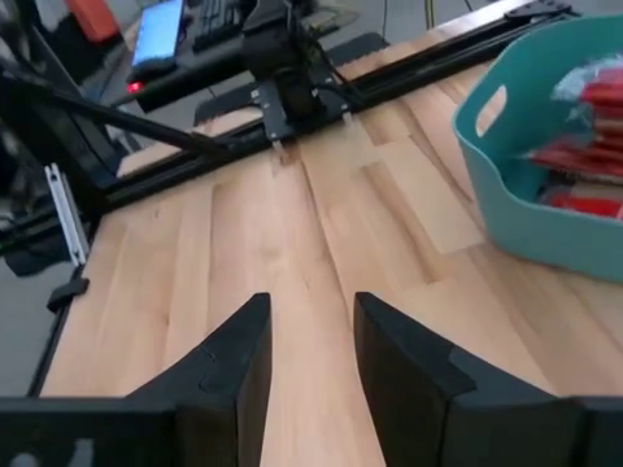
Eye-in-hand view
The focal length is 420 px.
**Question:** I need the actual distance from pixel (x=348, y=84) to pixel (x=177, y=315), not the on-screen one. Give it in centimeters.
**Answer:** Around 42.1cm, point to point.

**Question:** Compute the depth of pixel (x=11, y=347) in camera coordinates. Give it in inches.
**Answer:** Depth: 64.6in.

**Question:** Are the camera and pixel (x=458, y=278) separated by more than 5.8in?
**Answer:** yes

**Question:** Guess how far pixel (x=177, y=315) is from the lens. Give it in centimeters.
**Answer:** Roughly 43.8cm from the viewpoint.

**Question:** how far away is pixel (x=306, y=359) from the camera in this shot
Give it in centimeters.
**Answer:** Its depth is about 35.2cm.

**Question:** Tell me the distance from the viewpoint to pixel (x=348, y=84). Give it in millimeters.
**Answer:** 642mm, roughly.

